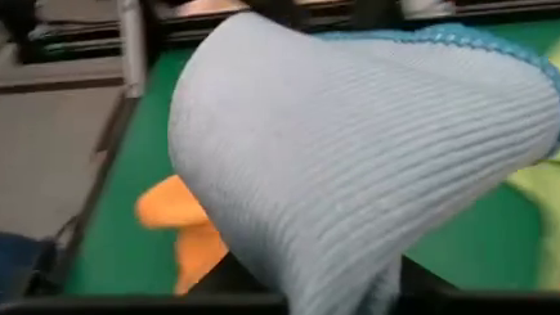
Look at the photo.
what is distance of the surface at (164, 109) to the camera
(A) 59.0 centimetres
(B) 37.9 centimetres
A

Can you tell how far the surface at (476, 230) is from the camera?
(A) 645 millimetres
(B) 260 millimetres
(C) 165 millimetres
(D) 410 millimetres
D

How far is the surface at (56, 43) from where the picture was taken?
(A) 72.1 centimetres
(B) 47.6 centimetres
A

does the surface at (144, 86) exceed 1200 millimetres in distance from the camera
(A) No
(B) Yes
A

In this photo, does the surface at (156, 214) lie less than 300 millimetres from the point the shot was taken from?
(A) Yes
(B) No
B

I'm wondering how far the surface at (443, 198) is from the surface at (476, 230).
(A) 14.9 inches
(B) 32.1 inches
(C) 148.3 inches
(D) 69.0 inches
A

